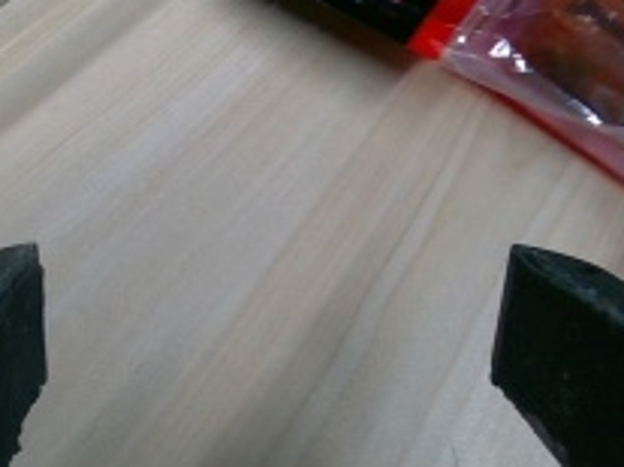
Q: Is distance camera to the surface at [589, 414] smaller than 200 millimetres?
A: yes
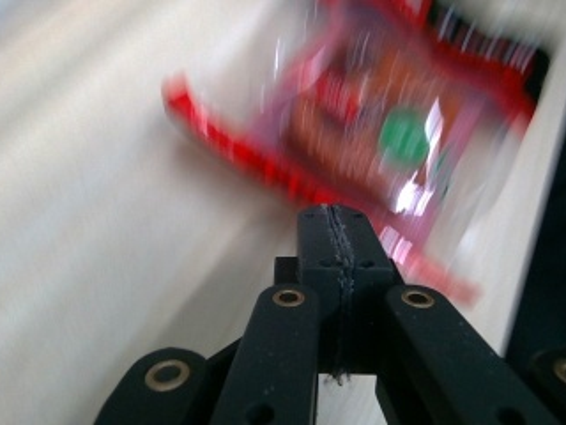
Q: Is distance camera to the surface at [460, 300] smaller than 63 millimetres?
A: no
